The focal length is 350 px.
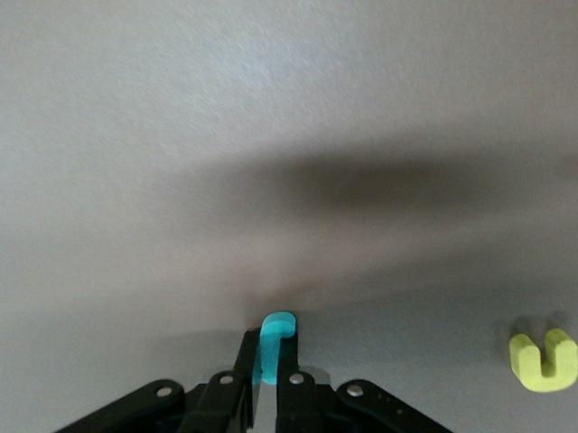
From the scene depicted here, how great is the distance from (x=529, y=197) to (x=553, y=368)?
78 mm

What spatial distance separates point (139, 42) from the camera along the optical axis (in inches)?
5.20

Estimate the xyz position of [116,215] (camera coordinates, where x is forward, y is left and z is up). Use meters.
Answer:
(0.150, 0.075, 0.002)

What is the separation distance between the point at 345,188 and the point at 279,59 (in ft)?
0.181

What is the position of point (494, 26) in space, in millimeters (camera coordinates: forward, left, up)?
(123, -72, 69)

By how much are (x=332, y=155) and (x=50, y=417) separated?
19.5cm

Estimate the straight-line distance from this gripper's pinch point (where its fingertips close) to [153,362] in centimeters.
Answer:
5.7

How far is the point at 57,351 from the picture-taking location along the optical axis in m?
0.170

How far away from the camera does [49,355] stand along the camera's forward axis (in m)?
0.171

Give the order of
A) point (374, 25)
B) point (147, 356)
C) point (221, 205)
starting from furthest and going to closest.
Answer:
point (147, 356)
point (221, 205)
point (374, 25)

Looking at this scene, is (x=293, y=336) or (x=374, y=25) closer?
(x=374, y=25)

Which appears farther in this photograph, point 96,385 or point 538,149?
point 96,385

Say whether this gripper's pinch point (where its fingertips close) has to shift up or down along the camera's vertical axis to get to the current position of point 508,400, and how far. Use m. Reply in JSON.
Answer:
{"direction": "down", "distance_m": 0.021}

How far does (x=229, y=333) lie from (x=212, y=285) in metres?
0.025

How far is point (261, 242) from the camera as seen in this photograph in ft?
0.489

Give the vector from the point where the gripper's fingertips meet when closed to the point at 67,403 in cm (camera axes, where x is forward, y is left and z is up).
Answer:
(1.3, 10.4, -3.2)

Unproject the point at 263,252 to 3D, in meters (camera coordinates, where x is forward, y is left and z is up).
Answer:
(0.150, 0.012, -0.014)

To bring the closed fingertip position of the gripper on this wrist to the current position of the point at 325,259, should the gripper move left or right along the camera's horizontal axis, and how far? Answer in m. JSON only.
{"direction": "right", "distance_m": 0.025}

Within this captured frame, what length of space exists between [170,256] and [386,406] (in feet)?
0.340

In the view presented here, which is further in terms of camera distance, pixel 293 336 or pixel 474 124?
pixel 293 336

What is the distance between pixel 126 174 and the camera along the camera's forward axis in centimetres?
14.5

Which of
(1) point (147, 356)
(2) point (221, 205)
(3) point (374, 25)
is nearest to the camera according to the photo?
(3) point (374, 25)

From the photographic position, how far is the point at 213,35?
12.9 centimetres

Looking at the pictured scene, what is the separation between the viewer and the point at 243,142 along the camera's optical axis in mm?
139

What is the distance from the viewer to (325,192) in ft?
0.469

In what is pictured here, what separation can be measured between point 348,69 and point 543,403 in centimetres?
17.2

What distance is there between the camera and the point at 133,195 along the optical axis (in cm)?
14.7
